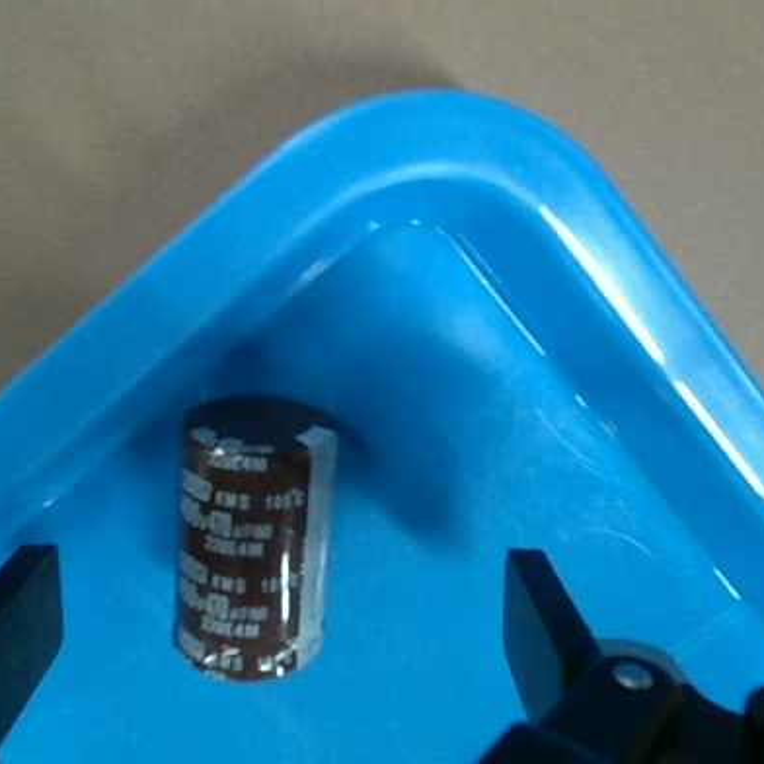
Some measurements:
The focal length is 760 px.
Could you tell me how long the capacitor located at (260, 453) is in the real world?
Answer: Around 5.2cm, longest side.
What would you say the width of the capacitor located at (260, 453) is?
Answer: It's about 2.6cm across.
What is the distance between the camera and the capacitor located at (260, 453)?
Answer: It's 12.9cm away.
